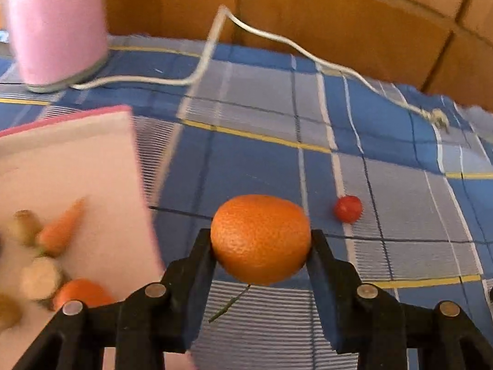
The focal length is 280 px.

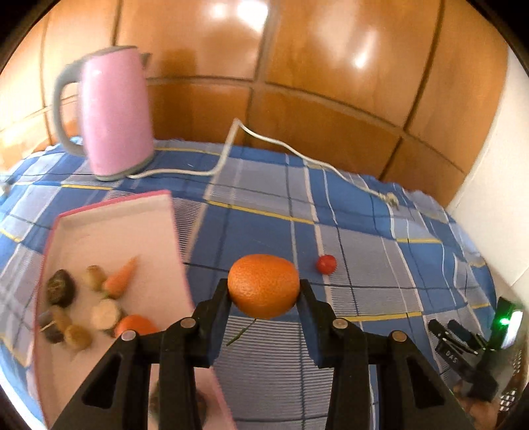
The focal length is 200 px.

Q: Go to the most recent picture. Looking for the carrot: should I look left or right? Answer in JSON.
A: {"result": "left"}
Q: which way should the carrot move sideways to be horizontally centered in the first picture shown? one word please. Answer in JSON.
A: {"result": "right"}
